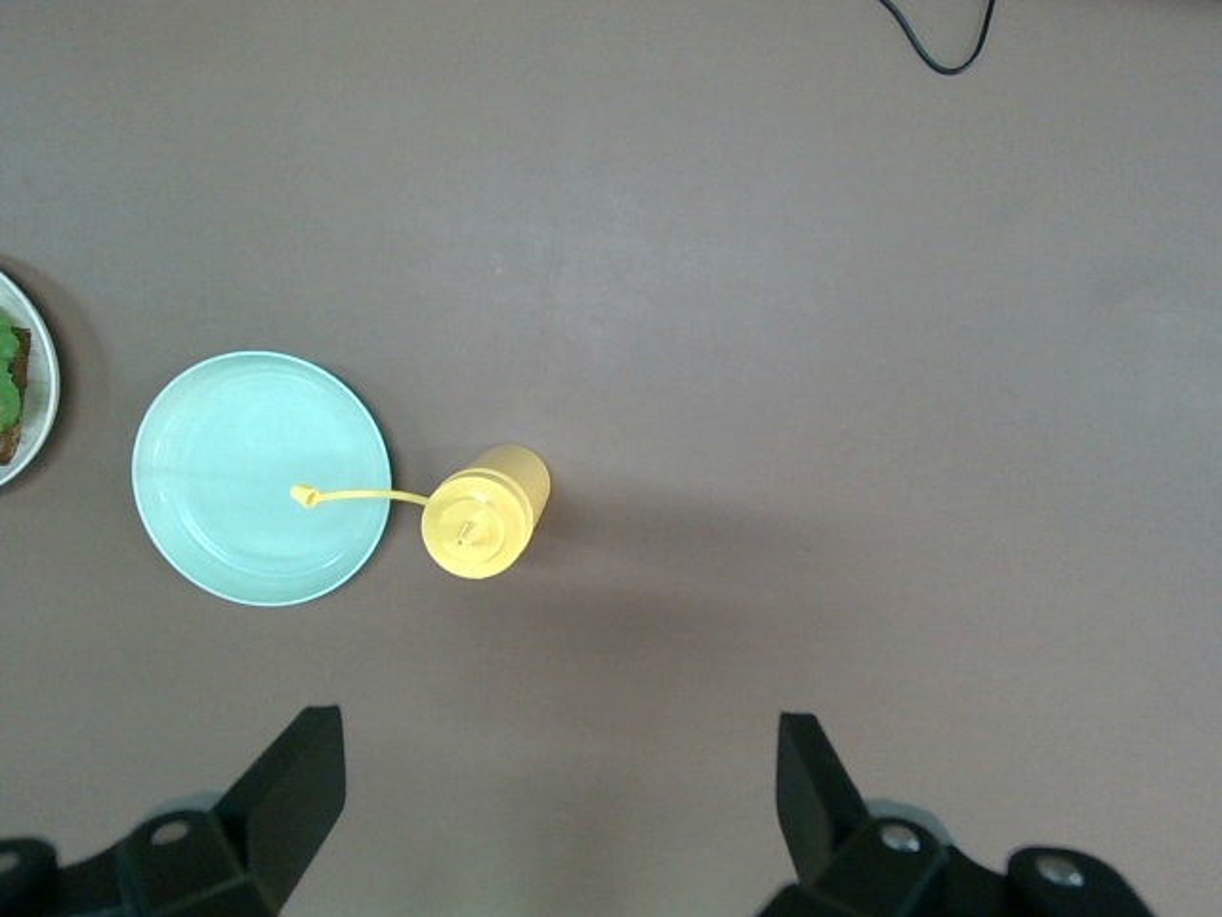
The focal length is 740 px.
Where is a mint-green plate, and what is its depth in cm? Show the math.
Location: (252, 425)
Opposite edges: (132, 478), (390, 478)
Apparent size = 390 - 132 = 258 px
Real size ≈ 19.7 cm
Distance = focal length × real size / apparent size = 740 × 19.7 / 258 = 56.5 cm
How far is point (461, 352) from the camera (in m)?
0.577
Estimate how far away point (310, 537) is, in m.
0.587
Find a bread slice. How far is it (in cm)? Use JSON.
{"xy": [20, 367], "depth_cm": 56.4}
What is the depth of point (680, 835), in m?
0.631
